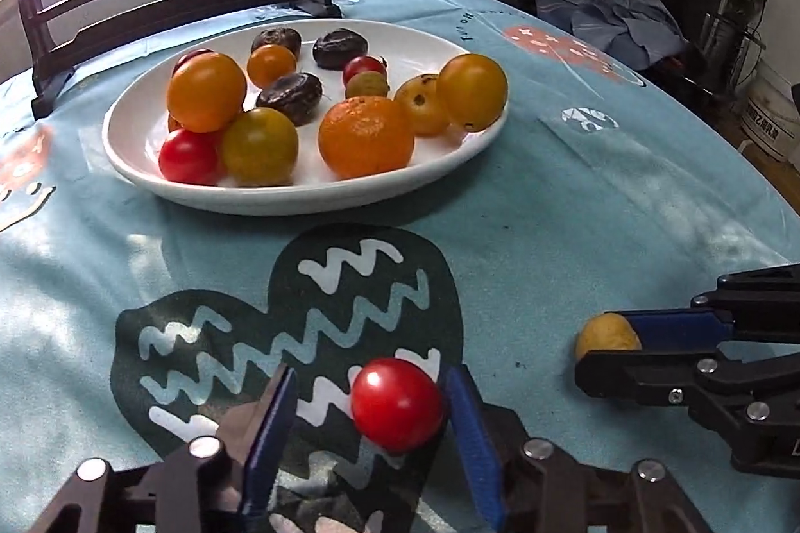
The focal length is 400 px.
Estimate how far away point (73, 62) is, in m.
0.308
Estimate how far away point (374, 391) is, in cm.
11.3
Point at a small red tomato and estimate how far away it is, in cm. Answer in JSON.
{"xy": [396, 402], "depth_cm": 11.1}
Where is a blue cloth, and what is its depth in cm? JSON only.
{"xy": [104, 324], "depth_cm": 14.3}
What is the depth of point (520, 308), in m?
0.156
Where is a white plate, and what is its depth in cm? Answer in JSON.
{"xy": [136, 121], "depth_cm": 21.3}
